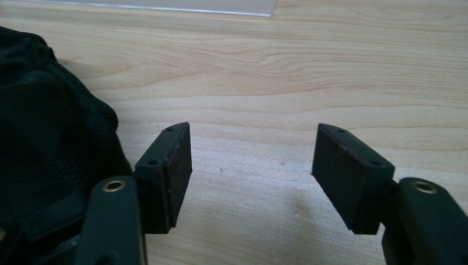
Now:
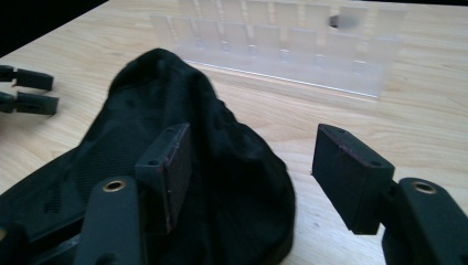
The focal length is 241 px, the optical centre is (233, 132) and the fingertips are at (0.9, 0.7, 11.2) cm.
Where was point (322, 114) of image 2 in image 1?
[203, 44]
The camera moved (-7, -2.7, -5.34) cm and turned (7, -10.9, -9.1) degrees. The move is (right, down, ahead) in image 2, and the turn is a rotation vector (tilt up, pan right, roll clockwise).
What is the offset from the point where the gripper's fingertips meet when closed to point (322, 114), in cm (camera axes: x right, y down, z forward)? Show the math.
In image 1: (203, 44)
Lens distortion: small
Without the rotation = (203, 44) rotated by (-7, 10.9, 9.1) degrees = (261, 76)
Disparity in x = 261 - 322 = -61 px
Pixels from centre = 261 - 233 = 28 px
Depth = (focal length × move right - pixels from centre × move ahead) / disparity = (241 × (-7) - 28 × (-5.34)) / (-61) = (-1687 - (-149.52)) / (-61) = -1537.48 / (-61) = 25.2 cm
Right of the camera = (x - centre x) × depth / focal length = (322 - 233) × 25.2 / 241 = 9.3 cm
Down from the camera = (y - centre y) × depth / focal length = (114 - 132) × 25.2 / 241 = -1.9 cm
Offset = (right, down, depth) - fingertips = (9.3, -1.9, 25.2) - (0.9, 0.7, 11.2) = (8.4, -2.6, 14.0) cm
If I closed now, would that point be between the fingertips? no
